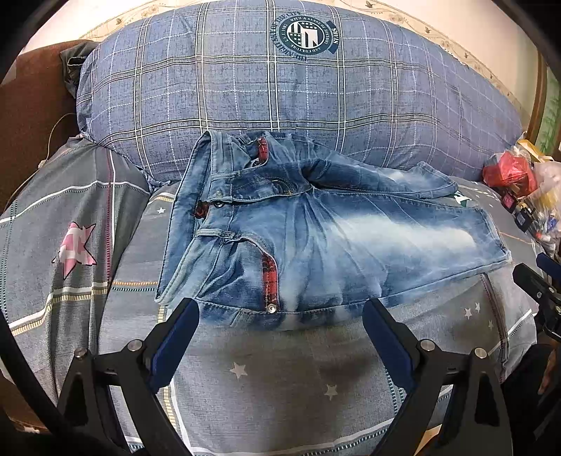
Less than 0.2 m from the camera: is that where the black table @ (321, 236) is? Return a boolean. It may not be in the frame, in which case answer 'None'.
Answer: None
What's the distance between the surface at (333, 100) and the surface at (217, 211)?
Answer: 0.342 m
Is the surface at (274, 371) at less than 0.1 m from the camera? Return a boolean.
Answer: false
Where in the image can you see the pants? It may not be in the frame, in which case answer 'None'.
Answer: (315, 241)
